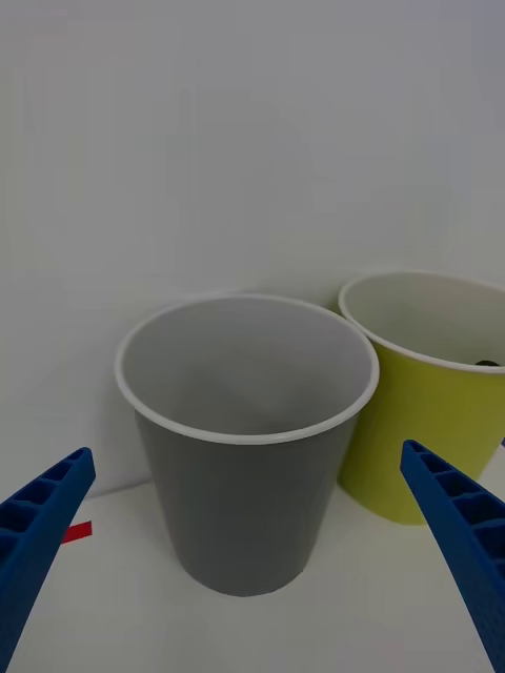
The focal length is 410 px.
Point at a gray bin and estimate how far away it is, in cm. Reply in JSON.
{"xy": [223, 496], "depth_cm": 29.6}
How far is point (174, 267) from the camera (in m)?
0.389
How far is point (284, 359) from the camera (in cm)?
43.7
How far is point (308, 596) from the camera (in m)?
0.390
